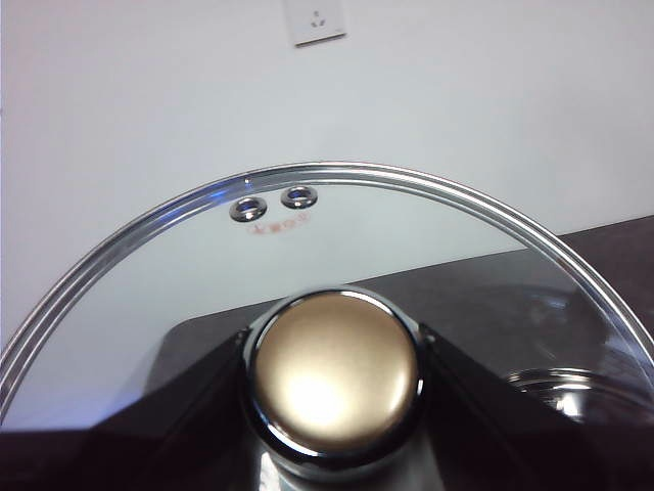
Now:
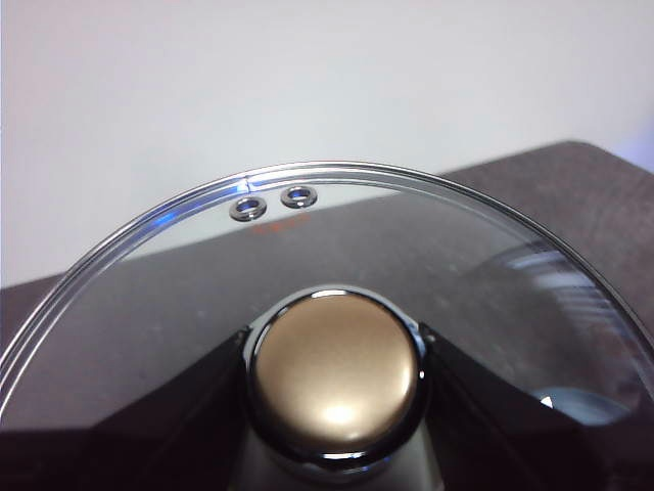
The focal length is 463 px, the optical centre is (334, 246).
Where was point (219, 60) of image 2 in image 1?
[420, 110]
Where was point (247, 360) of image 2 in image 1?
on the gripper
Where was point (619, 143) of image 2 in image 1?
out of view
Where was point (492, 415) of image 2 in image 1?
on the gripper
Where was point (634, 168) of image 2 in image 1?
out of view
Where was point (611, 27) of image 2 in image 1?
out of view
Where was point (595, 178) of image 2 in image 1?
out of view
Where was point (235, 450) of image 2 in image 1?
on the gripper
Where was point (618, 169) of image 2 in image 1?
out of view
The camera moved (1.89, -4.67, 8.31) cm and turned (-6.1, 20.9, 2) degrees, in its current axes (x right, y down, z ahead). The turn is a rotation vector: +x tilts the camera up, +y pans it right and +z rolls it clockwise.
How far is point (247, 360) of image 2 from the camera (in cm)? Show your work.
Same point in image 1: it moves with the camera, so can't triangulate
Depth ≈ 9.8 cm
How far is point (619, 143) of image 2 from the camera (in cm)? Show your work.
Same point in image 1: out of view, so can't triangulate
Depth ≈ 122.4 cm
